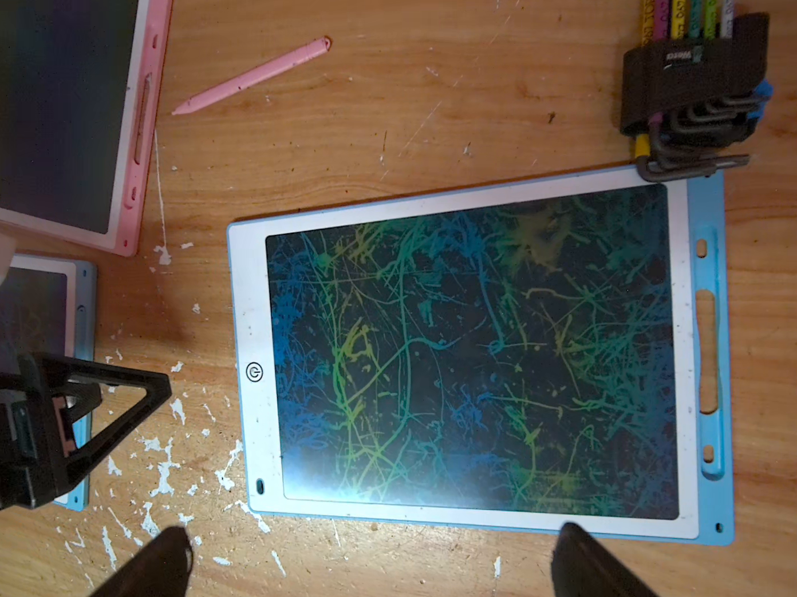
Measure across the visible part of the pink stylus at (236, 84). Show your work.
Physical span ≈ 12.4 cm
Opposite edges: (172, 114), (331, 41)
Apparent span = sqrt((331 - 172)^2 + (114 - 41)^2) = 175 px
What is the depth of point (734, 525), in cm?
20.0
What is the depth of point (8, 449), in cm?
18.0
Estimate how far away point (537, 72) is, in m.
0.213
